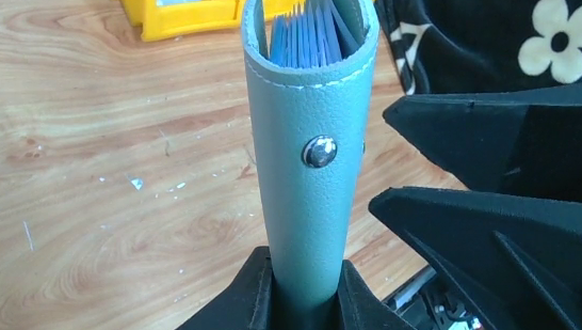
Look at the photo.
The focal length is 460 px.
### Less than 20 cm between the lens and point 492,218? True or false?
true

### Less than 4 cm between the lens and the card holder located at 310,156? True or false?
false

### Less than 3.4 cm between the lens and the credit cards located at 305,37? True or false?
false

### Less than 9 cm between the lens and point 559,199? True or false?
false

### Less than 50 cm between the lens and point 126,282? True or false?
true

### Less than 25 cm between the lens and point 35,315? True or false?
false

